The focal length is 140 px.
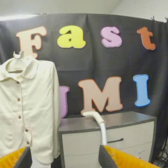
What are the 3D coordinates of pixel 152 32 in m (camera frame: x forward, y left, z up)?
(1.298, -0.738, 0.626)

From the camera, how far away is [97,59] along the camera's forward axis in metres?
1.146

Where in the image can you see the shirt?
[23,114]

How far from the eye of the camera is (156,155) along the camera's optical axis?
123.2 cm

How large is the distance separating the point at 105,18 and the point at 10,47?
923 mm

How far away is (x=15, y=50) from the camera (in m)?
1.045

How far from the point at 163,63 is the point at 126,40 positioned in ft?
1.484

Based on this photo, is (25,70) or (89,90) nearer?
(25,70)

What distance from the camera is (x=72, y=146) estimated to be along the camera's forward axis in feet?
2.117

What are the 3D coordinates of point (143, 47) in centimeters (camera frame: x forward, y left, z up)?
(124.6, -58.5, 40.5)

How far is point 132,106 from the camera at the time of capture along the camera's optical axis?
1.164 metres

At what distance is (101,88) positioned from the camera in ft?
3.707

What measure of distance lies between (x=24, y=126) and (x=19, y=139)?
90 millimetres

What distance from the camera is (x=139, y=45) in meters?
1.239

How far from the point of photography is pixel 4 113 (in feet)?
2.129

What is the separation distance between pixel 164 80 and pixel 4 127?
1367 millimetres

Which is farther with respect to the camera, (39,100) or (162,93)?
(162,93)
